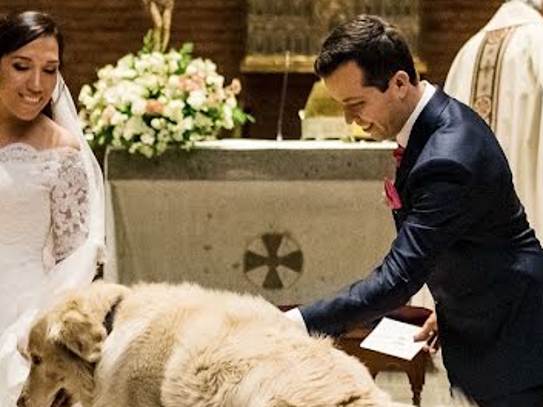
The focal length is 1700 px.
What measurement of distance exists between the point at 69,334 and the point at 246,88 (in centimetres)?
955

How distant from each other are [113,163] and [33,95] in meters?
2.74

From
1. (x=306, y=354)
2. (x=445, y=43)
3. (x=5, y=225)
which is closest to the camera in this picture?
(x=306, y=354)

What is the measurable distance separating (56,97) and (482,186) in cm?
147

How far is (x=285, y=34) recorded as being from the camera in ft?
41.3

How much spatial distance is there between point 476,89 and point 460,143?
4145 millimetres

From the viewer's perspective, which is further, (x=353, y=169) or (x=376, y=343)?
(x=353, y=169)

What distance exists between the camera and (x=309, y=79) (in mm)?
12898

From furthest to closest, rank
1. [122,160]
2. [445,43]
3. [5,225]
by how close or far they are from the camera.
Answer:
[445,43]
[122,160]
[5,225]

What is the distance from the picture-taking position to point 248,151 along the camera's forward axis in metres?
7.30

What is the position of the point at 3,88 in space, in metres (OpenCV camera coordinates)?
(-0.71, -0.31, 4.52)

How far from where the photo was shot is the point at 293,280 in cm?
744

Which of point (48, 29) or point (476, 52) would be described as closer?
point (48, 29)

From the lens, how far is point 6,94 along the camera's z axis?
451 cm

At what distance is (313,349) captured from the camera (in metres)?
3.06

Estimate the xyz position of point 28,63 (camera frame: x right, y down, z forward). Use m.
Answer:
(-0.64, -0.37, 4.44)

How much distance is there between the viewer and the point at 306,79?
12794 mm

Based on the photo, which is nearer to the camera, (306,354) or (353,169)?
(306,354)

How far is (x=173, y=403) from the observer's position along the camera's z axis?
3.07 m

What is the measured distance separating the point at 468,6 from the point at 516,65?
16.8ft

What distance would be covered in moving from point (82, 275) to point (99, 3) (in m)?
8.41

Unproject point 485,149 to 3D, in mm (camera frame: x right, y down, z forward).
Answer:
(470, -118, 3809)

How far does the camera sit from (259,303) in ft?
10.7
